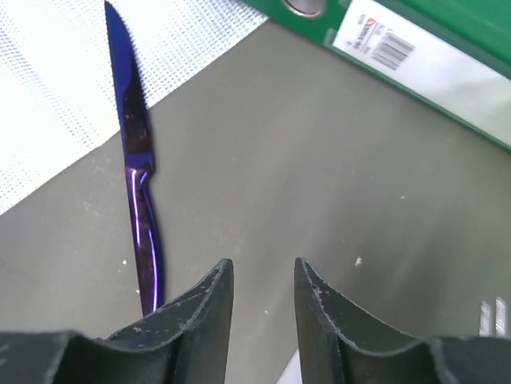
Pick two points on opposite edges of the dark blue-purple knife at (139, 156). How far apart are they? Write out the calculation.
Actual size: about 1.9 cm
Edges: (124, 158), (153, 155)
Size in pixels = sqrt((153 - 124)^2 + (158 - 155)^2) = 29 px
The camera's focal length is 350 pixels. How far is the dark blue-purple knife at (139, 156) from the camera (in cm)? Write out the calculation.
Depth = focal length * actual size / size in pixels = 350 * 1.9 / 29 = 22.9 cm
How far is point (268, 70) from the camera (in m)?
0.230
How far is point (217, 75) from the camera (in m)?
0.230
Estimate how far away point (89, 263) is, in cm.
23.4
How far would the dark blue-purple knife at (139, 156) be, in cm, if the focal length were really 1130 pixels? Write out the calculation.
Depth = focal length * actual size / size in pixels = 1130 * 1.9 / 29 = 74.0 cm
